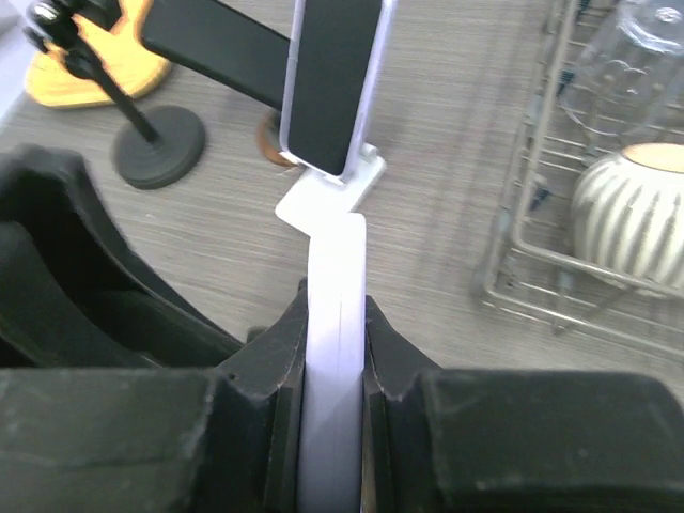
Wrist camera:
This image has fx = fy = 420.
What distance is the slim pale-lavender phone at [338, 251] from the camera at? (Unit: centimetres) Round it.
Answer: 10
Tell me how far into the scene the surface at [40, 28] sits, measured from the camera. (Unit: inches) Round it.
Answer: 13
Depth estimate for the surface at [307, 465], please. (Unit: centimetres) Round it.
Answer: 8
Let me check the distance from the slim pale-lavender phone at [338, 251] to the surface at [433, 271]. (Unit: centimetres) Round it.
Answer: 29
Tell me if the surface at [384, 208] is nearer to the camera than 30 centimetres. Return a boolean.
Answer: false
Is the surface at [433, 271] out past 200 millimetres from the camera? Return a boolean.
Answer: true
